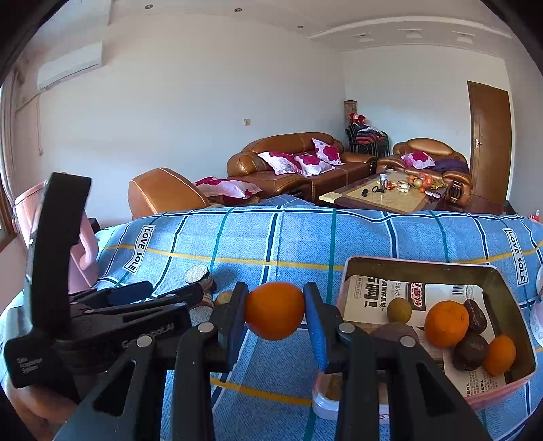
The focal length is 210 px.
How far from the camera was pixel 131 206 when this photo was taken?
1470 millimetres

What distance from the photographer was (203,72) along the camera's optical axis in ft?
5.930

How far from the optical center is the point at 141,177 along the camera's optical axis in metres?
1.066

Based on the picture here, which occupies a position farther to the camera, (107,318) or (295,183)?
(295,183)

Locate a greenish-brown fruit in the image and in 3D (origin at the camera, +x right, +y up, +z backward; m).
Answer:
(399, 309), at (0.119, -0.072, -0.162)

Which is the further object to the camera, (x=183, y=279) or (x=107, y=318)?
(x=183, y=279)

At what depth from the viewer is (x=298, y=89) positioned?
8.977 ft

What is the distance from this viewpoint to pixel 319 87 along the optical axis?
2997mm

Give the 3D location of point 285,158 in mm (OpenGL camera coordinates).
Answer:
(127, 814, -2152)

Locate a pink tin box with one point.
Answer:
(353, 268)

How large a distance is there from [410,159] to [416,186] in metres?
1.538

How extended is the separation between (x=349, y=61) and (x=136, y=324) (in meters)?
4.973

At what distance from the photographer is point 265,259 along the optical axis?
0.264 meters

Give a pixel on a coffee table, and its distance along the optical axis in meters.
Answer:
(385, 196), 1.337 meters

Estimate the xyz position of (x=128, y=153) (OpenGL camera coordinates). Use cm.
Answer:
(-148.0, 81.5, -163.6)

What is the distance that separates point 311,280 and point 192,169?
90.28 inches

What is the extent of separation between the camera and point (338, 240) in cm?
25.0

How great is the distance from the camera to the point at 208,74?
185.6 centimetres

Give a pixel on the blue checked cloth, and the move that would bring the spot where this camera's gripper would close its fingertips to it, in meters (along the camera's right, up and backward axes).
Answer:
[272, 237], offset (-0.003, 0.031, -0.145)

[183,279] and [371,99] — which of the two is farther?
[371,99]

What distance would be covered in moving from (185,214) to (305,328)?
0.266 m
